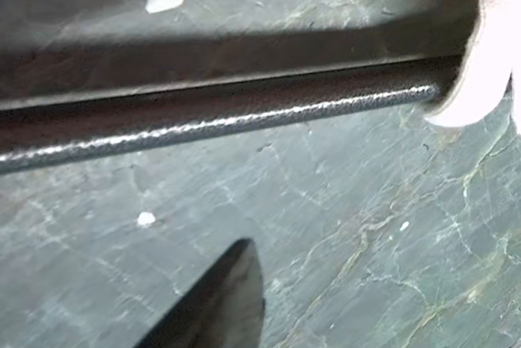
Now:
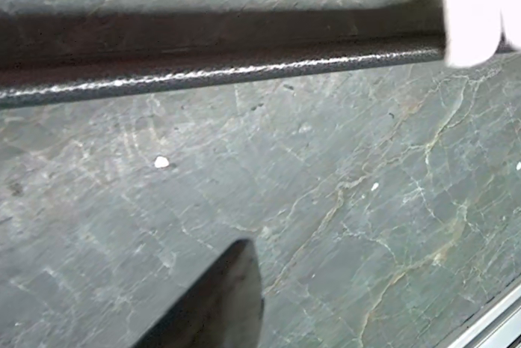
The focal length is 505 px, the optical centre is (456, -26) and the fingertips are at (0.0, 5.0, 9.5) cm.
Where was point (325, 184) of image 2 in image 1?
[346, 227]
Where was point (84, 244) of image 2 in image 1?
[53, 317]
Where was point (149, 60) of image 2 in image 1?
[123, 109]
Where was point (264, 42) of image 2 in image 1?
[271, 71]
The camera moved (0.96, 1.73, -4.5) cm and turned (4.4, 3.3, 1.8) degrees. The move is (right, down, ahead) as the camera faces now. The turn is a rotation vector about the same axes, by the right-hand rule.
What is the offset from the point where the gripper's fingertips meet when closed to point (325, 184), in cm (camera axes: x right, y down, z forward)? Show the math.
Match in image 1: (346, 227)
Lens distortion: small
Corrected for the turn = (346, 227) rotated by (-4.4, -3.3, -1.8) degrees = (319, 286)
Shift in y = 286 - 184 = 102 px
Pixels from centre = 286 - (-26) = 312 px
Depth = (focal length × move down - pixels from centre × move ahead) / shift = (505 × 1.73 - 312 × (-4.5)) / 102 = (873.65 - (-1404)) / 102 = 2277.65 / 102 = 22.3 cm
Right of the camera ≈ -5.8 cm
Down from the camera ≈ 8.7 cm
From the fingertips = (right, down, depth) - fingertips = (-5.8, 8.7, 22.3) - (0.0, 5.0, 9.5) = (-5.8, 3.7, 12.8) cm
Would the fingertips close on that exact spot? no
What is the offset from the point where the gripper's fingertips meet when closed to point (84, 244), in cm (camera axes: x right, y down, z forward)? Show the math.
Match in image 1: (53, 317)
Lens distortion: small
Corrected for the turn = (53, 317) rotated by (-4.4, -3.3, -1.8) degrees = (-11, 412)
Shift in y = 412 - 244 = 168 px
Pixels from centre = 412 - (-26) = 438 px
Depth = (focal length × move down - pixels from centre × move ahead) / shift = (505 × 1.73 - 438 × (-4.5)) / 168 = (873.65 - (-1971)) / 168 = 2844.65 / 168 = 16.9 cm
Right of the camera ≈ -12.5 cm
Down from the camera ≈ 8.5 cm
From the fingertips = (right, down, depth) - fingertips = (-12.5, 8.5, 16.9) - (0.0, 5.0, 9.5) = (-12.5, 3.5, 7.4) cm
Would the fingertips close on that exact spot? no
